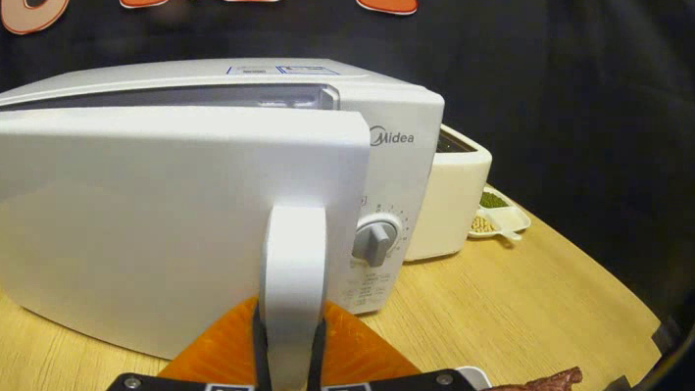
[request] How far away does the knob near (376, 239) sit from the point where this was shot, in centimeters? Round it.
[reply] 22 centimeters
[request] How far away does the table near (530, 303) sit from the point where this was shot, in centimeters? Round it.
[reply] 33 centimeters
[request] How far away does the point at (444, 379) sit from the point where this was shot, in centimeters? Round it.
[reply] 7 centimeters
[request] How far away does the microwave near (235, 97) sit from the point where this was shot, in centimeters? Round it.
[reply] 17 centimeters
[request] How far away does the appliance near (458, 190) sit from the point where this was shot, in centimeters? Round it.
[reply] 34 centimeters
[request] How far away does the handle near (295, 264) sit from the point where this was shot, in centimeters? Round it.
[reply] 11 centimeters
